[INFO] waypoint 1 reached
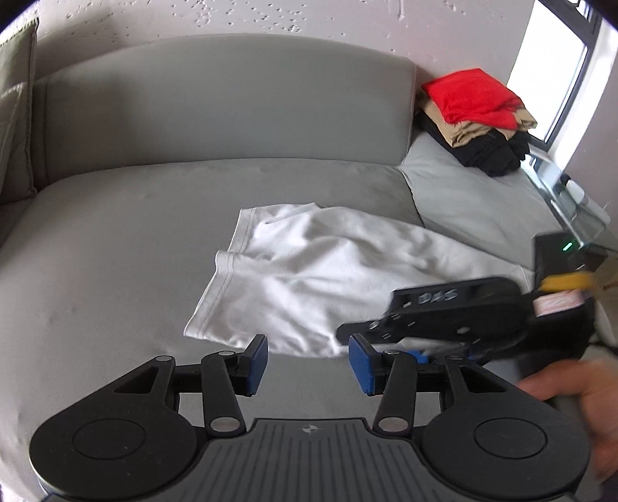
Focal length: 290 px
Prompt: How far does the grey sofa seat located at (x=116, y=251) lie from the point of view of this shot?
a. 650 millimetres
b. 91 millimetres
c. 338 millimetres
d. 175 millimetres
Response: c

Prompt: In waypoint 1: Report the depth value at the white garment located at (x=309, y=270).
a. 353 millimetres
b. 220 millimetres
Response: a

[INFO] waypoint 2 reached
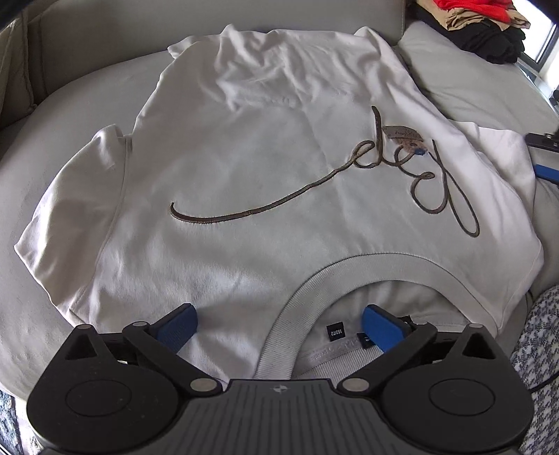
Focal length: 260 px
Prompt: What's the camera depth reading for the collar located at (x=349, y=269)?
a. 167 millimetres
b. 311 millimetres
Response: a

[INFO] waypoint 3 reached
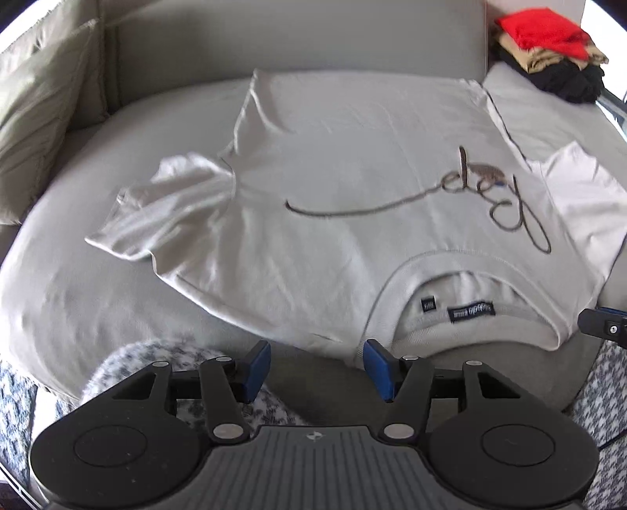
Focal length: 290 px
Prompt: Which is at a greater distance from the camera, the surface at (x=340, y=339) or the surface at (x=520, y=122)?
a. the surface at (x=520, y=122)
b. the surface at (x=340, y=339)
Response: a

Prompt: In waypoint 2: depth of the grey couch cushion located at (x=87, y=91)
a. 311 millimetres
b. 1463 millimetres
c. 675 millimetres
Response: a

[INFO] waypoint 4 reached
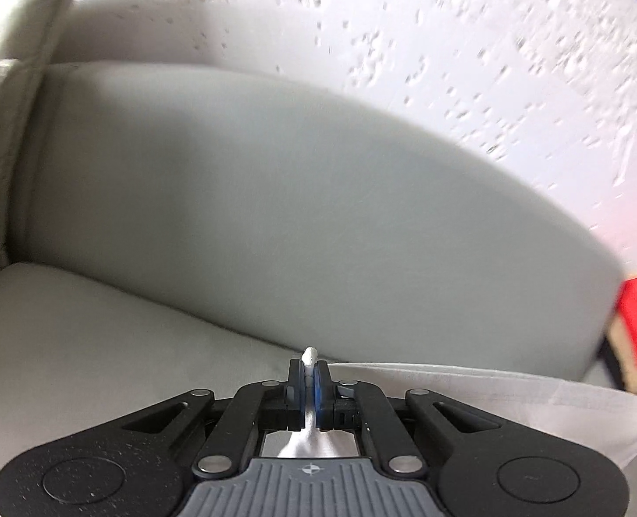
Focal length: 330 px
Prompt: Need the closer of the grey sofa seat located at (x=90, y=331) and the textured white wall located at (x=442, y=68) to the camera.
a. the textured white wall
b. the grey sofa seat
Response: b

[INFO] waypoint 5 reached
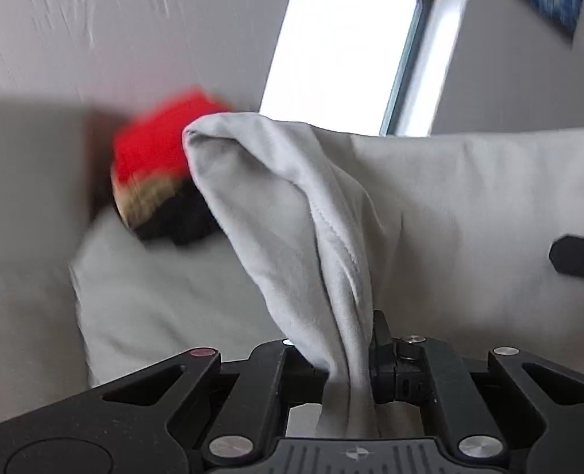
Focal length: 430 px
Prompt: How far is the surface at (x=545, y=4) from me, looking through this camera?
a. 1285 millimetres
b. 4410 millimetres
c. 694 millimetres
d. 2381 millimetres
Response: a

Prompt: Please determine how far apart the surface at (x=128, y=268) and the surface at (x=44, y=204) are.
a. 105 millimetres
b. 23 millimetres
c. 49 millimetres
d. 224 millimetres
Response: d

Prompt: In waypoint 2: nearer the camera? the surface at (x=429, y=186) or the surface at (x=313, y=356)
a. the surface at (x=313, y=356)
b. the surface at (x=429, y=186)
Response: a

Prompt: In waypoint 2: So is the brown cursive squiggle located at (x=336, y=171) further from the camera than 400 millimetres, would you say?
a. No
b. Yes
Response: a

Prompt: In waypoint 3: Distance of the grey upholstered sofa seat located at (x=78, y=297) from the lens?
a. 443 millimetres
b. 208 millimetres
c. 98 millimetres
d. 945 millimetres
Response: b

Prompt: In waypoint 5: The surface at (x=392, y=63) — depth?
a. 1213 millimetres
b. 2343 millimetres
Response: a

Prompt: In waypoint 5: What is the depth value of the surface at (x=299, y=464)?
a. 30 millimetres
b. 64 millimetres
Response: b

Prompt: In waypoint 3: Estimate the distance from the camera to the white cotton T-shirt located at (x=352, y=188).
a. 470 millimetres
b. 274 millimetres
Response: b

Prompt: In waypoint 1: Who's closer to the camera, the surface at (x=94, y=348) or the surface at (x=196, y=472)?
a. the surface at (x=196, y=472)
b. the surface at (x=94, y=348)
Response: a

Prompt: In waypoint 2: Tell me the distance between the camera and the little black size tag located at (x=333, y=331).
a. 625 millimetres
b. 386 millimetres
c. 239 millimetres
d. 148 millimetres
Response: d

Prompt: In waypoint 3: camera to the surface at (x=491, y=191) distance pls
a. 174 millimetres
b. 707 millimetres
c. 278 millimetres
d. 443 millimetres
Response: c

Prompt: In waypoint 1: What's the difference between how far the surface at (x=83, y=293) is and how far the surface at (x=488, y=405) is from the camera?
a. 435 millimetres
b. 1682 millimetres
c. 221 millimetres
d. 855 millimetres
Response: c

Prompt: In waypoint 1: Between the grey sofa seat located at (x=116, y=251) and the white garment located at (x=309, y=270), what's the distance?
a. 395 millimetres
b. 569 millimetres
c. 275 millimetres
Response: c

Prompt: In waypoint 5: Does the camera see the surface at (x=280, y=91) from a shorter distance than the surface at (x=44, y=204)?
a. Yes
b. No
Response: b

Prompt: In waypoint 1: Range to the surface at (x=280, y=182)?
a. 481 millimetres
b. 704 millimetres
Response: a

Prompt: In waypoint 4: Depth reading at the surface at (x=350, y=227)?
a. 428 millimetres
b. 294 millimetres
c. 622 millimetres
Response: a

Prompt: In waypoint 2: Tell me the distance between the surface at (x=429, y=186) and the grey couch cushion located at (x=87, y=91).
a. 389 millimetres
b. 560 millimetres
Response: b

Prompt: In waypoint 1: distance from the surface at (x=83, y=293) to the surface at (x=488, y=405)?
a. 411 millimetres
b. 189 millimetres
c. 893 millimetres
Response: a

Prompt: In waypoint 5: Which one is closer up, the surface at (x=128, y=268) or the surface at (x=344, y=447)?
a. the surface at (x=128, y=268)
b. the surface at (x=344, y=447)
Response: b

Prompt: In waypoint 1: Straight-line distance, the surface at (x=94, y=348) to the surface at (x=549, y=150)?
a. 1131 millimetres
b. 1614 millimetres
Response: b

